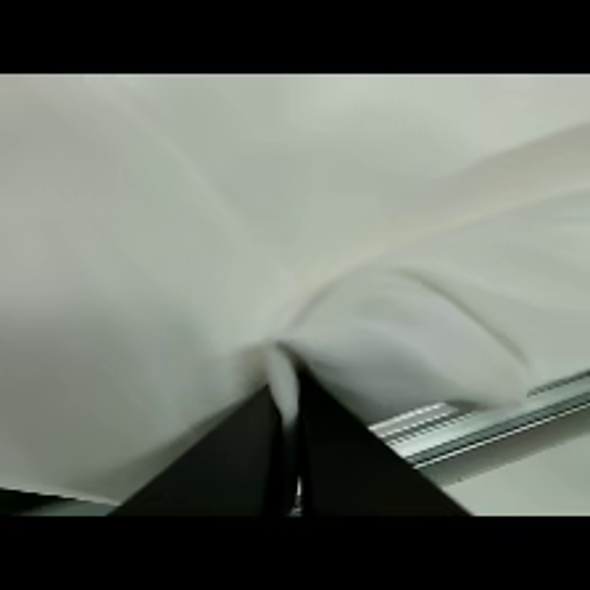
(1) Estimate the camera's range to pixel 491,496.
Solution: roughly 24.2 centimetres
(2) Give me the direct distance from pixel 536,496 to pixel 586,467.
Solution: roughly 2.2 centimetres
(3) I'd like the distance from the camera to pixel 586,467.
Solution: roughly 24.4 centimetres
